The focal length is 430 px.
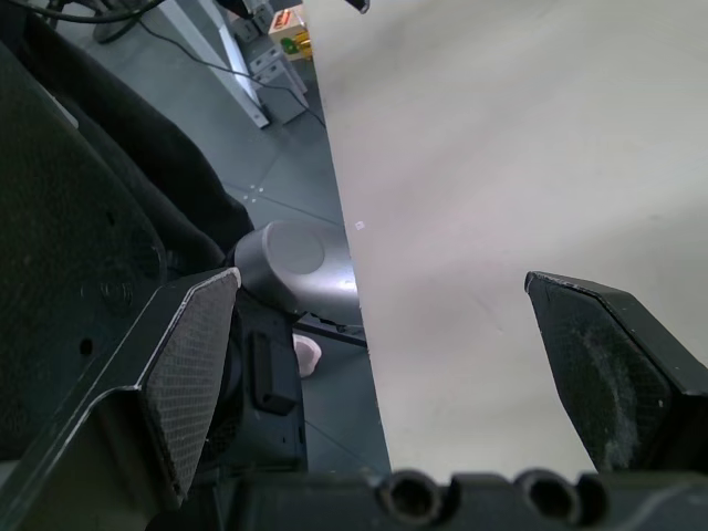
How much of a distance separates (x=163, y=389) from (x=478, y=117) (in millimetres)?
208

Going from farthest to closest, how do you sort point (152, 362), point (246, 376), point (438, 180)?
point (246, 376)
point (438, 180)
point (152, 362)

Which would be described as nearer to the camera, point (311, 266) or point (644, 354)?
point (644, 354)

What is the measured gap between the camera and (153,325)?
2.72 inches

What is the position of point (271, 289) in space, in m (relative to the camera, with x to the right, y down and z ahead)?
(-0.071, 0.021, 0.385)

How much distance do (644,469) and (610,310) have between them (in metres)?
0.025

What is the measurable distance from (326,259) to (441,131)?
212mm

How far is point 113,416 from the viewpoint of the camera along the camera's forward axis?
0.059 metres

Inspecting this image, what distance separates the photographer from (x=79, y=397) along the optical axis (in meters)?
0.058

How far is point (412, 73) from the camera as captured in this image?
0.844 feet

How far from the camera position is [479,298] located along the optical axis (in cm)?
18.4

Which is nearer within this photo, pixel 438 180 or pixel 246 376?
pixel 438 180

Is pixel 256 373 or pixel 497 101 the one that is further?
pixel 256 373

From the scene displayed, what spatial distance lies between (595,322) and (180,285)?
0.076m

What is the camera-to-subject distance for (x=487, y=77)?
231mm

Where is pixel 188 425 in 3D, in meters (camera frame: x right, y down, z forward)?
(-0.028, 0.027, 0.073)

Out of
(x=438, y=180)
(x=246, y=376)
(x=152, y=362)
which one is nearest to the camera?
(x=152, y=362)

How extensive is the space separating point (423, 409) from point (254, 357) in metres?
0.188

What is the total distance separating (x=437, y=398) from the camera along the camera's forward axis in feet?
0.571

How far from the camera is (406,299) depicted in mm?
199

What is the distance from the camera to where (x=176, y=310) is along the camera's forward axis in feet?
0.239

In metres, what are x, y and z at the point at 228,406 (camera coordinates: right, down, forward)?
(-0.084, 0.097, 0.295)

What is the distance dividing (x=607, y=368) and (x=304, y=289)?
33.5 cm
